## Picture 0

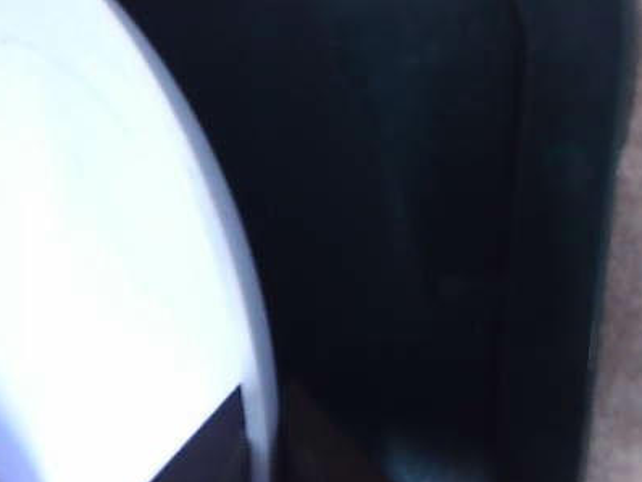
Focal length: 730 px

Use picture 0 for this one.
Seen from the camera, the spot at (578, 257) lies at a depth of 101 mm.
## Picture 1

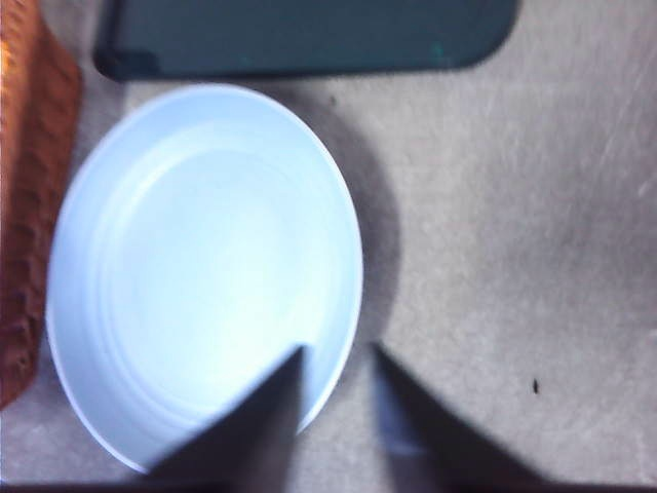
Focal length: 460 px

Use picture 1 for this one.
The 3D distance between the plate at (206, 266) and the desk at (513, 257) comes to 161 mm.
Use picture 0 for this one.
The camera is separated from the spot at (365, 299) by 119 mm.
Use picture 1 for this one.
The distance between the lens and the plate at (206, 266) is 260 mm.
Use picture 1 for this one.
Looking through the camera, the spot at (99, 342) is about 271 mm away.
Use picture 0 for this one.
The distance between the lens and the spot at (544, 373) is 106 mm.
